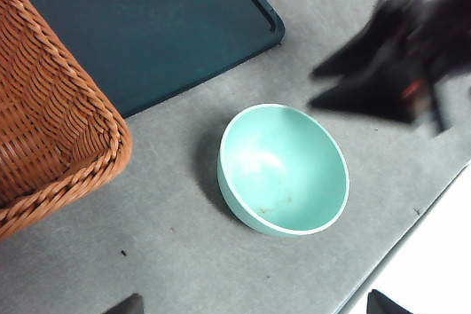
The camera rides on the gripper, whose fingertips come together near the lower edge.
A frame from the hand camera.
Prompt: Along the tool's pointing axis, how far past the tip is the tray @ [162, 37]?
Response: roughly 32.3 cm

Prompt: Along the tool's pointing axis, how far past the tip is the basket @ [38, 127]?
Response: roughly 20.6 cm

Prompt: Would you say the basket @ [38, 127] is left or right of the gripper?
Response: left

